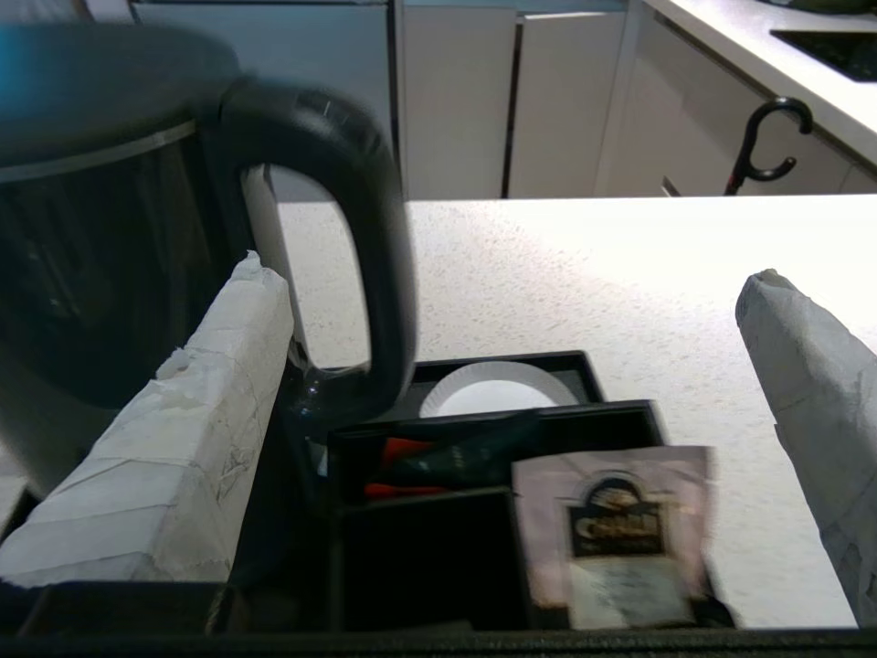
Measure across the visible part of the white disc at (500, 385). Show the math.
True size ≈ 9.4 cm
Edge pixels: (429, 391), (560, 380)
Size in pixels = √((560 - 429)² + (391 - 380)²) = 131 px
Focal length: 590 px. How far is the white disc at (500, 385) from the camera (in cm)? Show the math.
Depth = focal length × true size / size in pixels = 590 × 9.4 / 131 = 42.3 cm
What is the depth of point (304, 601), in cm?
28.5
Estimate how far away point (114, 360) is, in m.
0.21
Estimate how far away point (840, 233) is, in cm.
60.9
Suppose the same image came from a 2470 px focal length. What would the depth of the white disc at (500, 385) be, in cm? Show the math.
Depth = focal length × true size / size in pixels = 2470 × 9.4 / 131 = 177.2 cm
